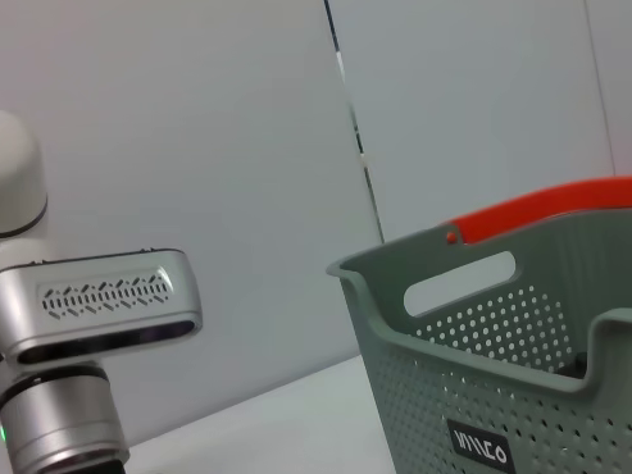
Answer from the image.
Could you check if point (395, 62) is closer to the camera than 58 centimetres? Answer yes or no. No.
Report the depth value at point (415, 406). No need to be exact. 49 centimetres.
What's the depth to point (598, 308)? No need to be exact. 65 centimetres.
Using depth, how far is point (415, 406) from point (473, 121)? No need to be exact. 39 centimetres.
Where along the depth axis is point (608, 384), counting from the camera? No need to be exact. 32 centimetres.
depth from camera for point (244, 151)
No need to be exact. 91 centimetres.
